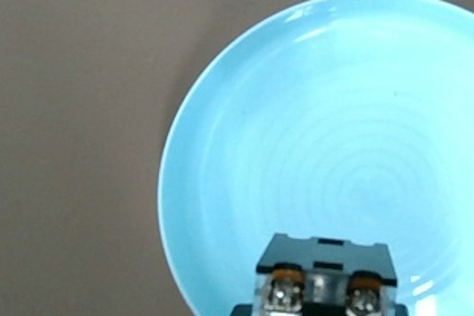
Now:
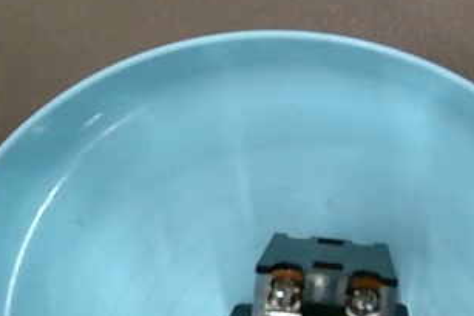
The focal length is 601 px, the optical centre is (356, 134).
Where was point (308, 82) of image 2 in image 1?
[385, 21]
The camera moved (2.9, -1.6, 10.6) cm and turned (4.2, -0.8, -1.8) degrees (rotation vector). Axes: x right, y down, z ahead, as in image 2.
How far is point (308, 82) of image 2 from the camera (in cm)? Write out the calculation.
Same point in image 1: (385, 21)
Lens distortion: small
With the camera's turn undone = (385, 21) rotated by (-4.2, 0.8, 1.8) degrees = (396, 67)
Disparity in x = 396 − 308 = 88 px
Pixels from centre = 396 − 356 = 40 px
Depth = (focal length × move right − pixels from centre × move ahead) ÷ disparity = (601 × 2.9 − 40 × 10.6) ÷ 88 = (1742.9 − 424) ÷ 88 = 1318.9 ÷ 88 = 15.0 cm
